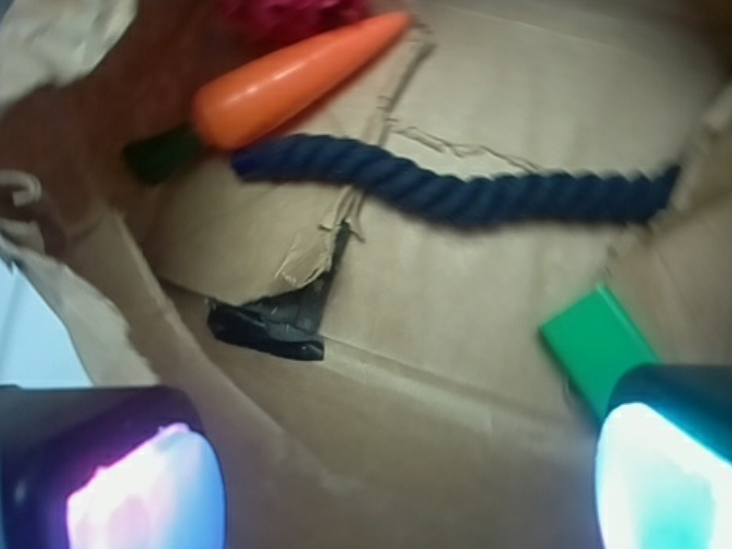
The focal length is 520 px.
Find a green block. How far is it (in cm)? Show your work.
Position in the image: (593, 338)
Opposite edges: (567, 374), (635, 326)
Size in the image = √((635 - 567)² + (374 - 326)²) = 83 px
True size ≈ 3.0 cm
Depth = focal length × true size / size in the image = 520 × 3.0 / 83 = 18.8 cm
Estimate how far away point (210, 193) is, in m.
0.223
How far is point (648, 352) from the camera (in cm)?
18.2
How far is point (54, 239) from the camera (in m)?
0.108
